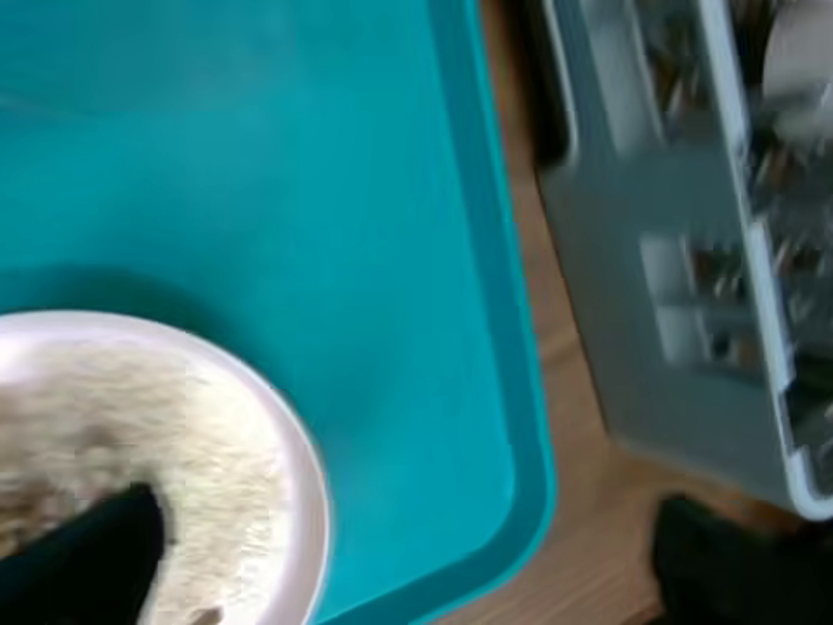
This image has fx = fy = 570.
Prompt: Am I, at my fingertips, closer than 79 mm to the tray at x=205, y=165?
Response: no

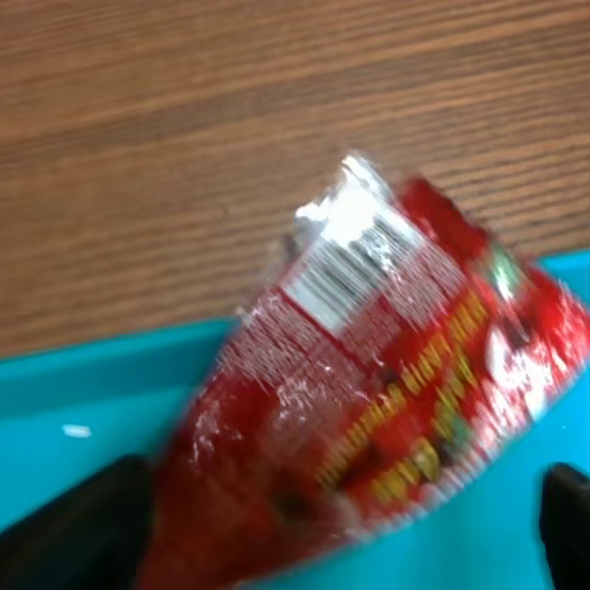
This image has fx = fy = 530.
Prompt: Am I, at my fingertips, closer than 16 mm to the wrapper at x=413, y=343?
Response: no

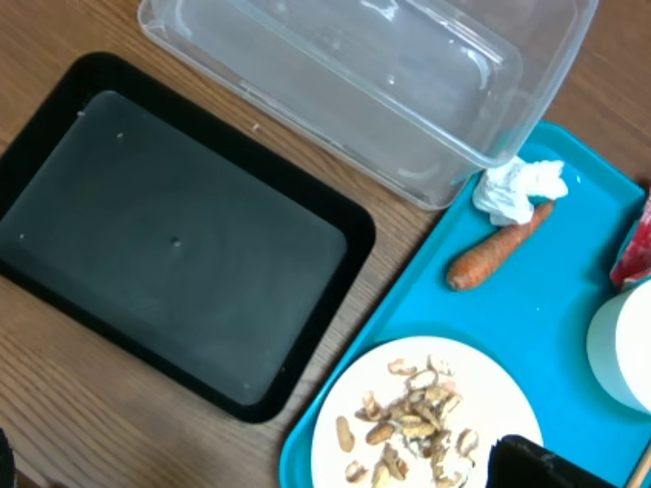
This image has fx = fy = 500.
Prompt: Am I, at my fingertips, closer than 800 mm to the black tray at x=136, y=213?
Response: yes

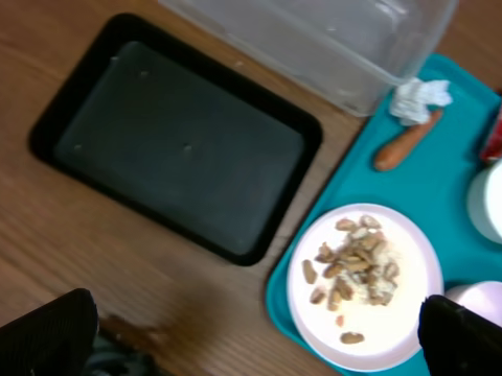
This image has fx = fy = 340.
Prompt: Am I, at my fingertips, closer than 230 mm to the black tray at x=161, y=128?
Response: no

